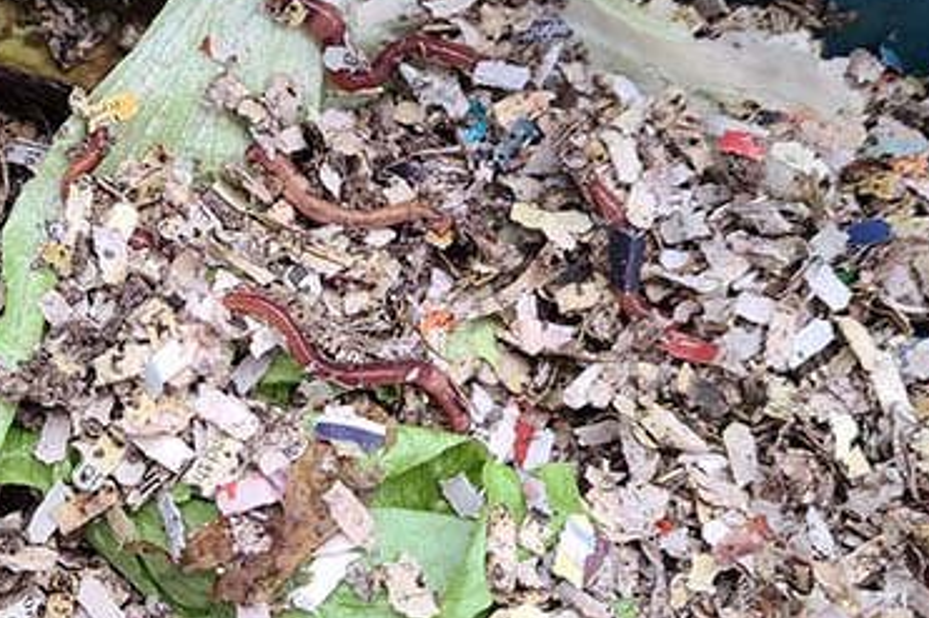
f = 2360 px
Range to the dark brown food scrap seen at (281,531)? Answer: approx. 45.5cm
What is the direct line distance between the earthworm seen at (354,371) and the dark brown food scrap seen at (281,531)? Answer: approx. 3.8cm
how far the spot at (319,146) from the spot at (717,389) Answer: approx. 9.7cm
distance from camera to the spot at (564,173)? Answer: approx. 49.7cm
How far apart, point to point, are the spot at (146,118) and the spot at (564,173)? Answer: approx. 8.9cm
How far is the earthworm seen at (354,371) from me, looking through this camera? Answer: approx. 47.3cm
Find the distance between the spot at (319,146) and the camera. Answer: approx. 50.1cm
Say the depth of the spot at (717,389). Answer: approx. 48.6cm
